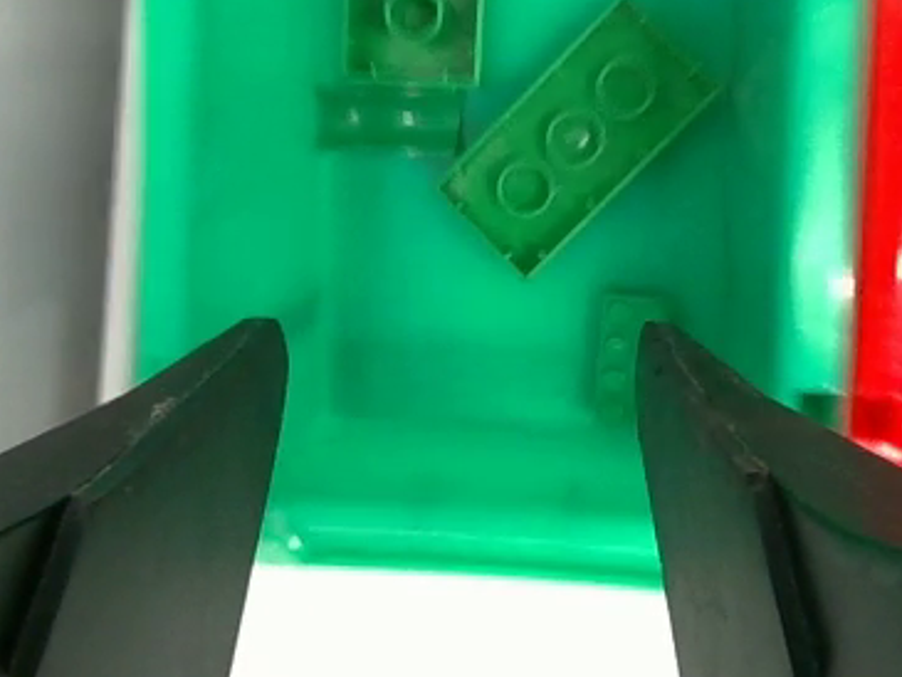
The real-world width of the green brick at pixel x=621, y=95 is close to 3.1 cm.
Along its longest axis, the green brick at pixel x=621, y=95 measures 6.1 cm.
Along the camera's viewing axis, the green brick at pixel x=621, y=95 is 22.1 cm out.
